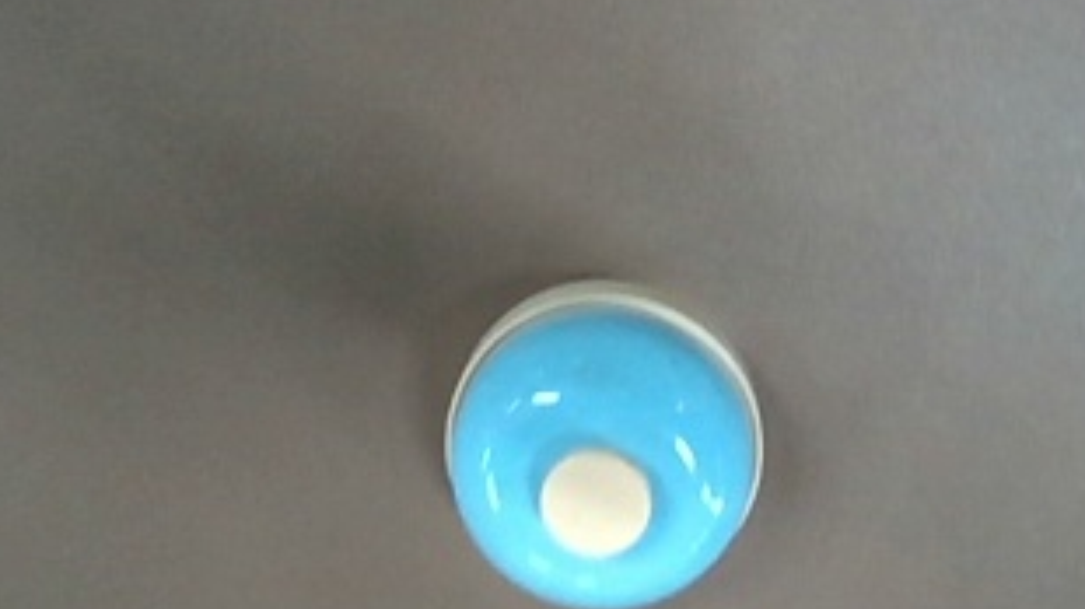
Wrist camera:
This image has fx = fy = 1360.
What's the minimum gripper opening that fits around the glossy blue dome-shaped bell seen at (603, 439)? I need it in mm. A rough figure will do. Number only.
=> 59
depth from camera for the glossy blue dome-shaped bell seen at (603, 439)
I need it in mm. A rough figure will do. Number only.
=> 242
